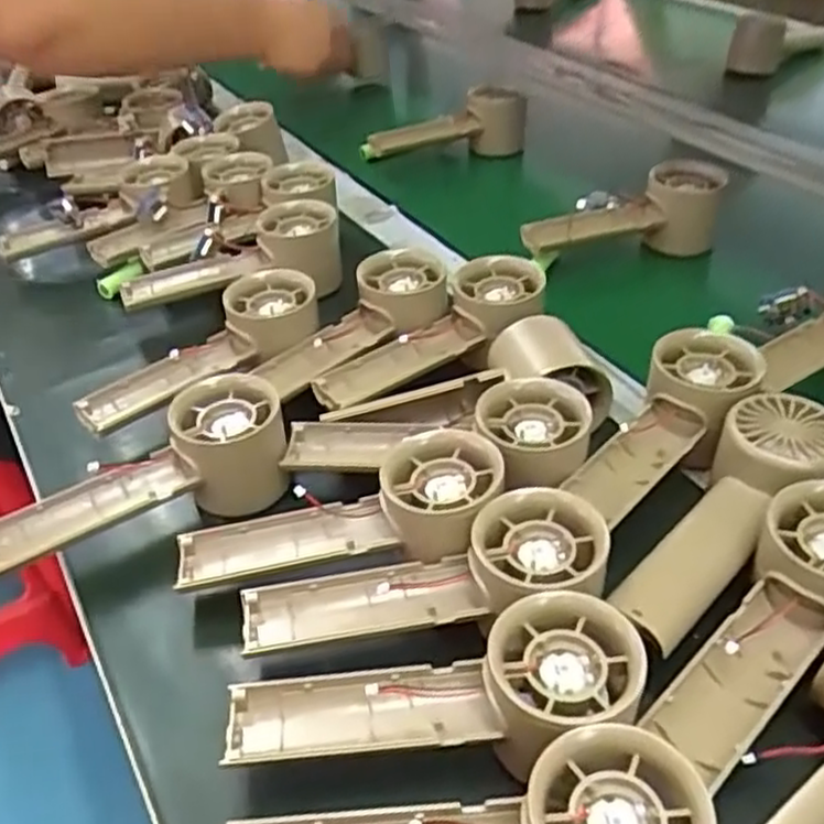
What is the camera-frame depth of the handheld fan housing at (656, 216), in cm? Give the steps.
Edges: (520, 227), (715, 227)
Actual size across the line of sight: about 14.9 cm
Apparent size = 715 - 520 = 195 px
Focal length: about 840 px
Distance from the camera = focal length * actual size / apparent size = 840 * 14.9 / 195 = 64.2 cm
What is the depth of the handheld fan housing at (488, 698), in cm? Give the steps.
Edges: (220, 763), (640, 638)
Actual size across the line of sight: about 16.8 cm
Apparent size = sqrt((640 - 220)^2 + (763 - 638)^2) = 438 px
Distance from the camera = focal length * actual size / apparent size = 840 * 16.8 / 438 = 32.2 cm
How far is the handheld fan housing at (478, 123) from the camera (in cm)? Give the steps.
Edges: (361, 145), (524, 140)
Actual size across the line of sight: about 15.7 cm
Apparent size = sqrt((524 - 361)^2 + (145 - 140)^2) = 163 px
Distance from the camera = focal length * actual size / apparent size = 840 * 15.7 / 163 = 80.9 cm
